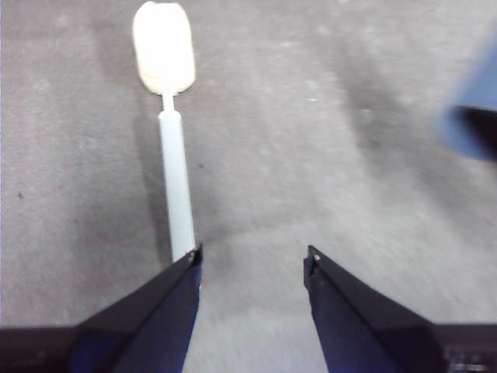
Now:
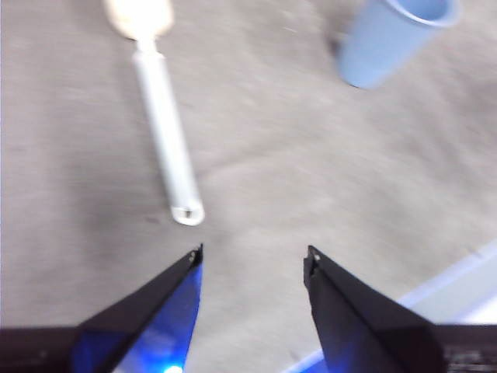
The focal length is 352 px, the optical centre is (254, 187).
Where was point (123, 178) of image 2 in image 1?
[125, 237]
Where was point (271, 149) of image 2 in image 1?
[280, 221]
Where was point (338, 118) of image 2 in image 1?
[351, 194]
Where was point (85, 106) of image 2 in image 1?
[98, 158]
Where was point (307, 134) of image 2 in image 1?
[319, 209]
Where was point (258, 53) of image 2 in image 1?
[279, 119]
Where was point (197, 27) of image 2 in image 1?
[222, 88]
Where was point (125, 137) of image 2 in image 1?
[133, 193]
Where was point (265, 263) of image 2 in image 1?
[260, 349]
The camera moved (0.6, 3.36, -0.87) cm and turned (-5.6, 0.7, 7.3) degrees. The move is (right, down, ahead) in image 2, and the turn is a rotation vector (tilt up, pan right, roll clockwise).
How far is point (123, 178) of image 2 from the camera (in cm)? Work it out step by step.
Same point in image 1: (125, 237)
Lens distortion: small
With the camera's turn undone = (125, 237) rotated by (5.6, -0.7, -7.3) degrees = (127, 219)
Disparity in y = 219 - 178 = 41 px
Pixels from centre = 219 - 187 = 32 px
Depth = (focal length * move down - pixels from centre * move ahead) / disparity = (352 * 3.36 - 32 * (-0.87)) / 41 = (1182.72 - (-27.84)) / 41 = 1210.56 / 41 = 29.5 cm
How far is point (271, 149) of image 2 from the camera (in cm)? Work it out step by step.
Same point in image 1: (280, 221)
Lens distortion: small
With the camera's turn undone = (280, 221) rotated by (5.6, -0.7, -7.3) degrees = (277, 183)
Disparity in y = 183 - 149 = 34 px
Pixels from centre = 183 - 187 = -4 px
Depth = (focal length * move down - pixels from centre * move ahead) / disparity = (352 * 3.36 - (-4) * (-0.87)) / 34 = (1182.72 - 3.48) / 34 = 1179.24 / 34 = 34.7 cm
